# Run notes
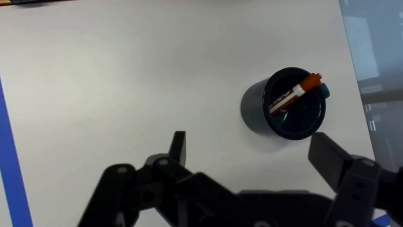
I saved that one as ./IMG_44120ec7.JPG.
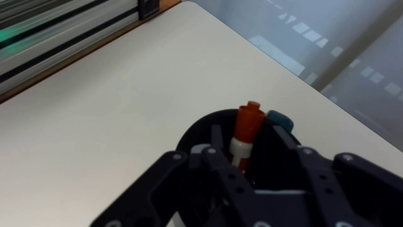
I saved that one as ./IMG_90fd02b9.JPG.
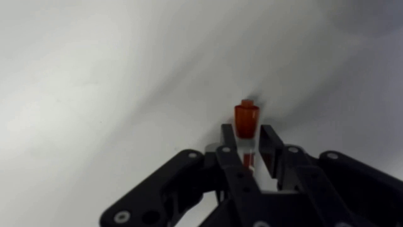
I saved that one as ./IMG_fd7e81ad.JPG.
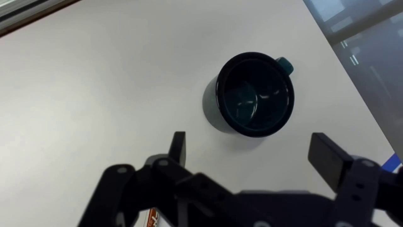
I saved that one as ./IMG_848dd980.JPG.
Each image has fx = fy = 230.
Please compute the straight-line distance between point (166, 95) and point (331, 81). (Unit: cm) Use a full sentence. Measured point to point, point (166, 95) and point (331, 81) are 30.1 centimeters apart.
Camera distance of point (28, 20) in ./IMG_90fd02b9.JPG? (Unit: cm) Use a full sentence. The camera's distance to point (28, 20) in ./IMG_90fd02b9.JPG comes out to 25.5 centimeters.
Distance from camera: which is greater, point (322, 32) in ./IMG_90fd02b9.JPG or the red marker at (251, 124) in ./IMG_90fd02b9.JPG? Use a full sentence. When point (322, 32) in ./IMG_90fd02b9.JPG and the red marker at (251, 124) in ./IMG_90fd02b9.JPG are compared by camera distance, the farther is point (322, 32) in ./IMG_90fd02b9.JPG.
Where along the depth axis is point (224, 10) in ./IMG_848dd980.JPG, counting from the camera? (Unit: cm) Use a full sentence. Point (224, 10) in ./IMG_848dd980.JPG lies at roughly 38.2 centimeters from the camera.
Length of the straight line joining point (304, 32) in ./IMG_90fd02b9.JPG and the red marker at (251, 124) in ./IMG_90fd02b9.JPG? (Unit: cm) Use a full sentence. The straight-line distance between point (304, 32) in ./IMG_90fd02b9.JPG and the red marker at (251, 124) in ./IMG_90fd02b9.JPG is 97.8 centimeters.
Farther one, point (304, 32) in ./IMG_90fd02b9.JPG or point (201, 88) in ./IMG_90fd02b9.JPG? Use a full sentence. Of point (304, 32) in ./IMG_90fd02b9.JPG and point (201, 88) in ./IMG_90fd02b9.JPG, the more remote from the camera is point (304, 32) in ./IMG_90fd02b9.JPG.
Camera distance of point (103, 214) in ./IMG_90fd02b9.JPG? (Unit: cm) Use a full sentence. The distance from the camera to point (103, 214) in ./IMG_90fd02b9.JPG is 8.2 centimeters.
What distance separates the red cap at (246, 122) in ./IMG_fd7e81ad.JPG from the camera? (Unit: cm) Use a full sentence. The camera is separated from the red cap at (246, 122) in ./IMG_fd7e81ad.JPG by 17.2 centimeters.
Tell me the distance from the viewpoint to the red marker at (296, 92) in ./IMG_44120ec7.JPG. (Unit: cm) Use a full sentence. The camera sees the red marker at (296, 92) in ./IMG_44120ec7.JPG at a depth of 33.7 centimeters.
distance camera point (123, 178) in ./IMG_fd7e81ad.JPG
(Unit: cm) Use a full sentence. Point (123, 178) in ./IMG_fd7e81ad.JPG is at a depth of 19.3 centimeters.
